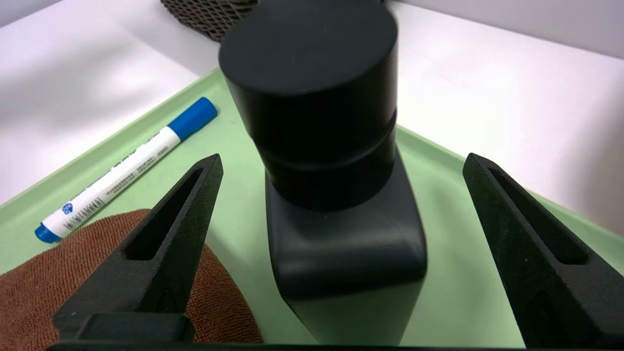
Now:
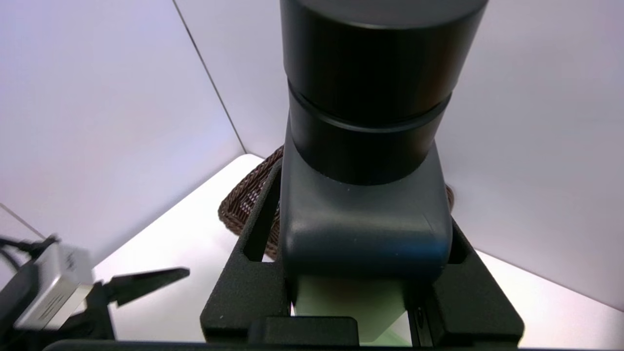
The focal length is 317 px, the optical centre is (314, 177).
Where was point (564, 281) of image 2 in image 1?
[571, 34]
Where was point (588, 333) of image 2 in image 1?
[588, 88]
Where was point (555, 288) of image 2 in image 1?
[554, 49]
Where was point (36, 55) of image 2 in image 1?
out of view
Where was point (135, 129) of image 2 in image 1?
out of view
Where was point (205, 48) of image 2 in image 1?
out of view
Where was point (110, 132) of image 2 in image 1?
out of view
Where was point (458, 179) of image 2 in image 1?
out of view
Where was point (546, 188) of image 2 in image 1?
out of view
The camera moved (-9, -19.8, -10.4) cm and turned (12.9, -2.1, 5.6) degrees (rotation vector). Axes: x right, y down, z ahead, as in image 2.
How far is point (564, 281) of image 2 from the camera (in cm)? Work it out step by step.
In image 1: (571, 34)
Lens distortion: small
With the camera's turn undone = (571, 34) rotated by (-12.9, 2.1, -5.6) degrees = (558, 87)
Shift in y = 87 − 281 = -194 px
Pixels from centre = 87 − 177 = -90 px
Depth = (focal length × move down − pixels from centre × move ahead) ÷ shift = (317 × (-19.8) − (-90) × (-10.4)) ÷ (-194) = (-6276.6 − 936) ÷ (-194) = -7212.6 ÷ (-194) = 37.2 cm
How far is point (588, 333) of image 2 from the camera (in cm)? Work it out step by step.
In image 1: (588, 88)
Lens distortion: small
With the camera's turn undone = (588, 88) rotated by (-12.9, 2.1, -5.6) degrees = (589, 134)
Shift in y = 134 − 333 = -199 px
Pixels from centre = 134 − 177 = -43 px
Depth = (focal length × move down − pixels from centre × move ahead) ÷ shift = (317 × (-19.8) − (-43) × (-10.4)) ÷ (-199) = (-6276.6 − 447.2) ÷ (-199) = -6723.8 ÷ (-199) = 33.8 cm
